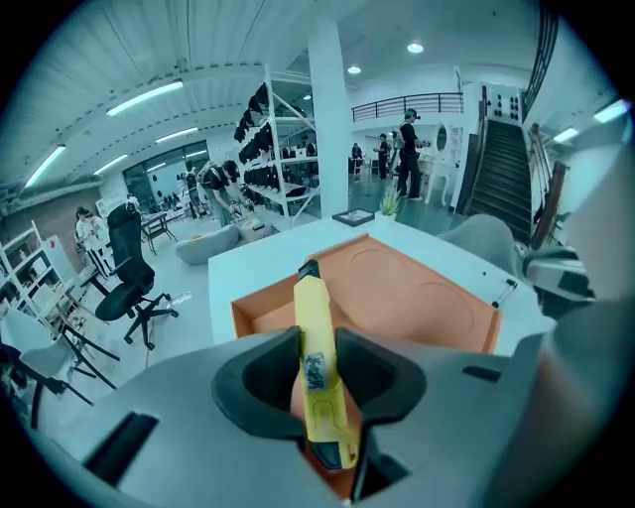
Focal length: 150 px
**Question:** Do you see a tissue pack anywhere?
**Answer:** no

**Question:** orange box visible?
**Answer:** yes

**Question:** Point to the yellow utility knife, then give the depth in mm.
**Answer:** (x=317, y=366), 86 mm

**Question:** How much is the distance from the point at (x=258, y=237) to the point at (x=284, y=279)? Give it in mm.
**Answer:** Approximately 1891 mm.

